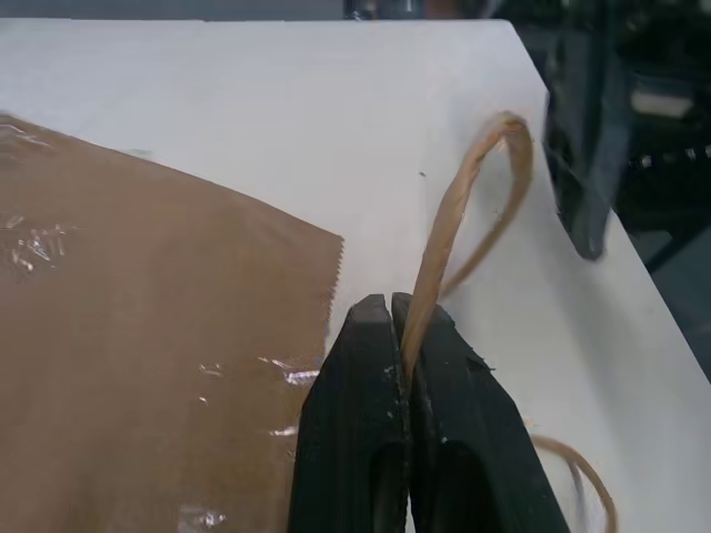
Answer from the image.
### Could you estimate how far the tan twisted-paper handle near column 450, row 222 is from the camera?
Around 0.077 m

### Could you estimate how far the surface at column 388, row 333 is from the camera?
Around 0.073 m

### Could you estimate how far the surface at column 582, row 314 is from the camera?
Around 0.202 m

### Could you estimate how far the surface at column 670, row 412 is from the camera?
Around 0.170 m

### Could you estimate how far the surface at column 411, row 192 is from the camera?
Around 0.263 m

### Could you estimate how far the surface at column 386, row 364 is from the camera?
Around 0.067 m

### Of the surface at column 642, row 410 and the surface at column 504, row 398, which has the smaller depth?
The surface at column 504, row 398

